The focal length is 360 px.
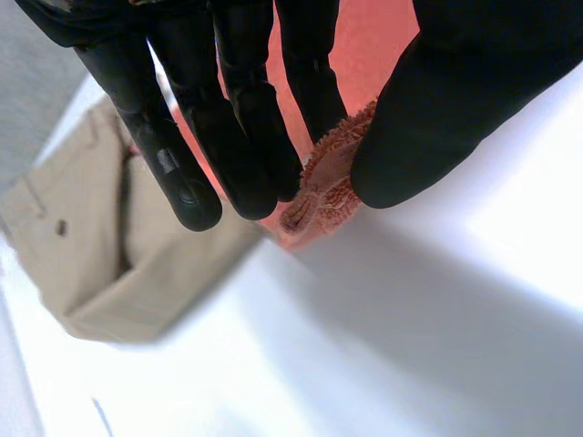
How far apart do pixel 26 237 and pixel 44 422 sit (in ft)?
0.702

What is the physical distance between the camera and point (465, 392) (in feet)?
0.645

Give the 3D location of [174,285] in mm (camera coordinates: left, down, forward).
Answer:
(98, 53, 296)

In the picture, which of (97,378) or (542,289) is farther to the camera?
(97,378)

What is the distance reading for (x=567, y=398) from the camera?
0.178 m

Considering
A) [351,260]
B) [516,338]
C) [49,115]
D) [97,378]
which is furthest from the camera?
[49,115]

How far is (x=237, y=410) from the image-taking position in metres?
0.256

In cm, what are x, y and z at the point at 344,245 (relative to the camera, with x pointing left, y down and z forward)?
(-3.7, 1.7, 25.4)

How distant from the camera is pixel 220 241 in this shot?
11.37 inches

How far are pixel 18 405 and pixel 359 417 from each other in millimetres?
384

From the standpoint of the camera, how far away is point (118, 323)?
0.300 m

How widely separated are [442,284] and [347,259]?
0.207ft

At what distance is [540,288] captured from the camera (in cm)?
19.6

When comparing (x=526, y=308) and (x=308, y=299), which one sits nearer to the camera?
(x=526, y=308)

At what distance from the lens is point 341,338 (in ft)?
0.772

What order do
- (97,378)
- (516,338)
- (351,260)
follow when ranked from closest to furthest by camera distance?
1. (516,338)
2. (351,260)
3. (97,378)

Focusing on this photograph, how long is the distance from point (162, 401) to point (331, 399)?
0.493ft

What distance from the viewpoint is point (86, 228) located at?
326 millimetres

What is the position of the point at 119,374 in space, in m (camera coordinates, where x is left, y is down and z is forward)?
(0.160, 0.142, 0.329)

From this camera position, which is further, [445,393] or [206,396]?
[206,396]

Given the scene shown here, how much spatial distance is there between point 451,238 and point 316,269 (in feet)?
0.304

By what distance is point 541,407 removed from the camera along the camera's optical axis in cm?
18.1

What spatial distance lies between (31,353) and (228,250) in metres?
0.336
